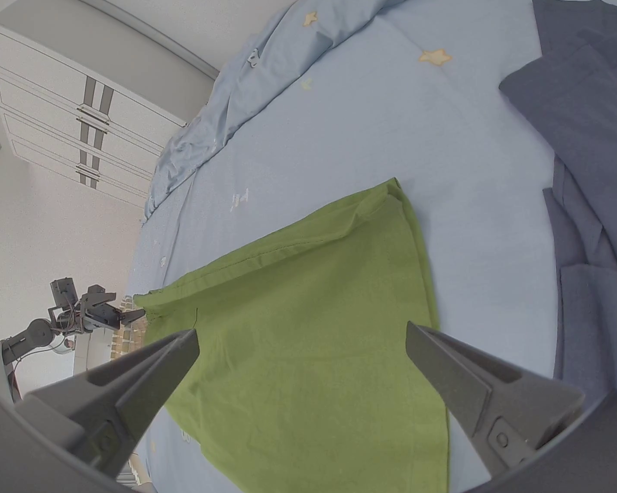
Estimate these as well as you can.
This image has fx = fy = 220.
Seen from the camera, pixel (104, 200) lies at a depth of 72 inches.
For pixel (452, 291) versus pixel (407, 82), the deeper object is pixel (407, 82).
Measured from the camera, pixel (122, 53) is 29 inches away.
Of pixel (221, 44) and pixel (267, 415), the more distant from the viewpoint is pixel (221, 44).
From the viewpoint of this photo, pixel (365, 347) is 6 inches away.
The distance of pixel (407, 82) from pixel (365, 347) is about 10 inches.
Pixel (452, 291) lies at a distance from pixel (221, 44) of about 66 inches.
